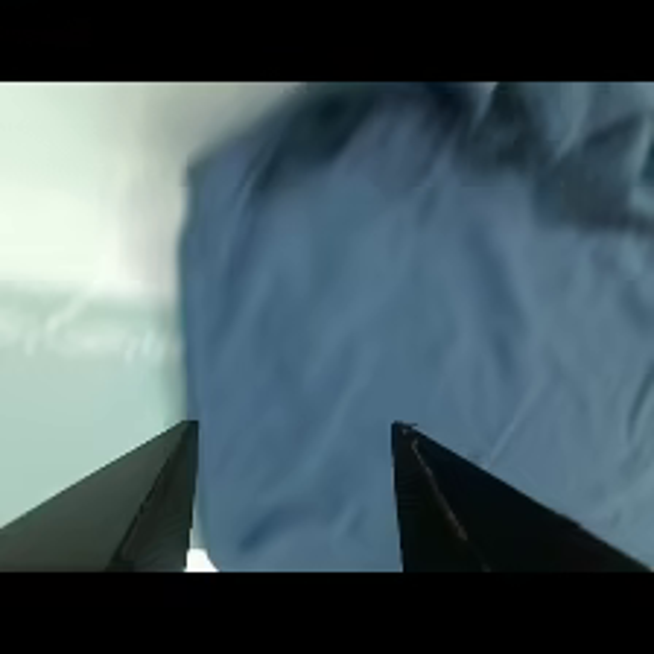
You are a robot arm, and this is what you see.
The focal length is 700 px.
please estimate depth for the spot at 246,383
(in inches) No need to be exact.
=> The spot at 246,383 sits about 11 inches away.
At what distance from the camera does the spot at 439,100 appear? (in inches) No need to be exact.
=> 12 inches, roughly.
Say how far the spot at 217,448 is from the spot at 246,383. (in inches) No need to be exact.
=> Estimated: 1 inch.
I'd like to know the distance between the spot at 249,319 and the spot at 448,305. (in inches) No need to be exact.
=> I'd say 4 inches.
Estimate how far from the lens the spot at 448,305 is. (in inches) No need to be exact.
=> 13 inches or so.
